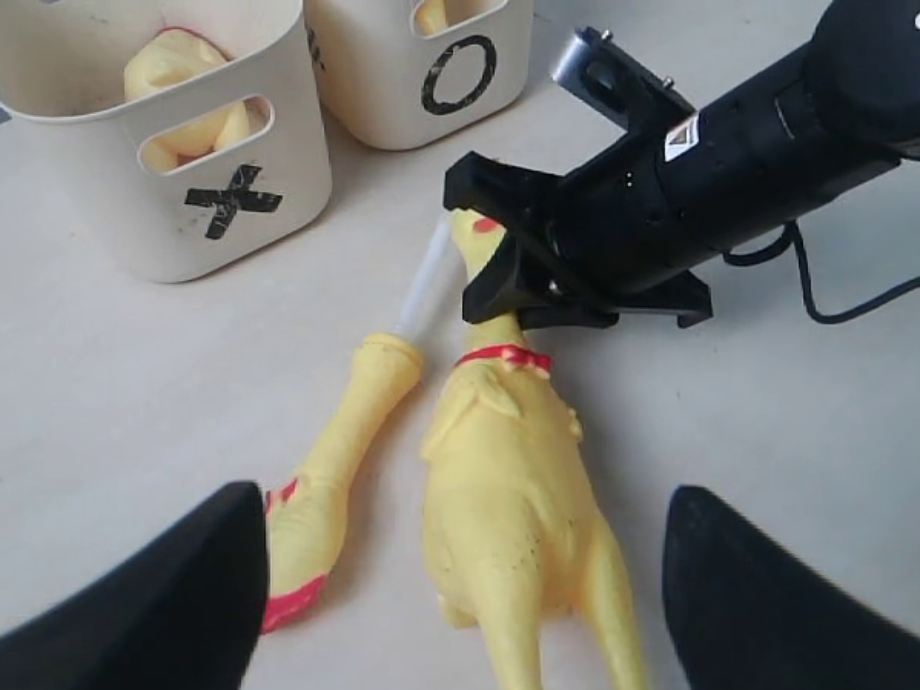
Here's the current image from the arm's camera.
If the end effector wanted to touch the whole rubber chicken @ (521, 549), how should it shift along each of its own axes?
0.9 inches to the right, then 4.4 inches down, then 5.8 inches forward
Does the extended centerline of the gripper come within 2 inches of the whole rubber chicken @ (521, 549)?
no
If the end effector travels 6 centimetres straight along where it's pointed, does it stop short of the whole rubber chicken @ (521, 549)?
yes
